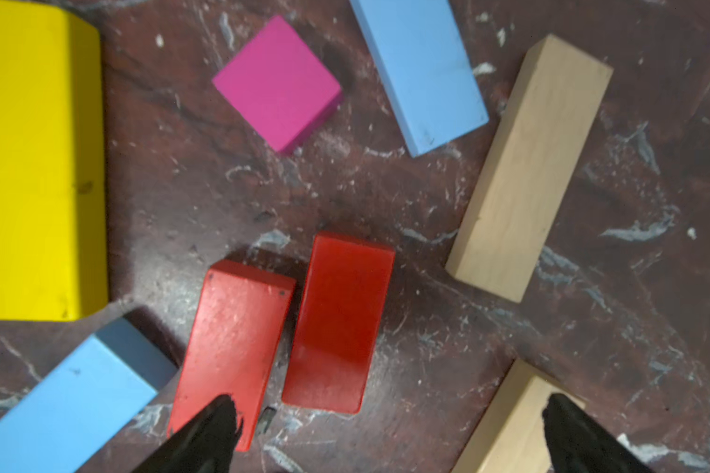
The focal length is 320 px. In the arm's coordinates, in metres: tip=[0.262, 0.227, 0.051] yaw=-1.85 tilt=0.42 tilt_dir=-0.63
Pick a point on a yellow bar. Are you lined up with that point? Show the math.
Yellow bar: at (26, 159)
Going straight down, the gripper lands at: (377, 350)
Offset right in the image ≈ -0.111 m
Offset up in the image ≈ 0.069 m
Image right, in the arm's axes = (cos(yaw), sin(yaw)) = (cos(-1.85), sin(-1.85)) = (-0.276, -0.961)
Image up, in the arm's axes = (-sin(yaw), cos(yaw)) = (0.961, -0.276)
Move = offset right · image right + offset up · image up = -0.111 · (-0.276, -0.961) + 0.069 · (0.961, -0.276) = (0.097, 0.088) m
Goal = tip + move = (0.262, 0.227) + (0.097, 0.088) = (0.359, 0.315) m
Distance to move = √(0.097² + 0.088²) = 0.131 m
Lined up (within 0.02 m)? 0.131 ≥ 0.02, so no
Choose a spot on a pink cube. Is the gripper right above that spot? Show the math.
Pink cube: at (278, 83)
Going straight down, the gripper lands at: (377, 350)
Offset right in the image ≈ -0.036 m
Offset up in the image ≈ 0.094 m
Image right, in the arm's axes = (cos(yaw), sin(yaw)) = (cos(-1.85), sin(-1.85)) = (-0.276, -0.961)
Image up, in the arm's axes = (-sin(yaw), cos(yaw)) = (0.961, -0.276)
Move = offset right · image right + offset up · image up = -0.036 · (-0.276, -0.961) + 0.094 · (0.961, -0.276) = (0.100, 0.009) m
Goal = tip + move = (0.262, 0.227) + (0.100, 0.009) = (0.362, 0.236) m
Distance to move = √(0.100² + 0.009²) = 0.100 m
Lined up (within 0.02 m)? 0.100 ≥ 0.02, so no
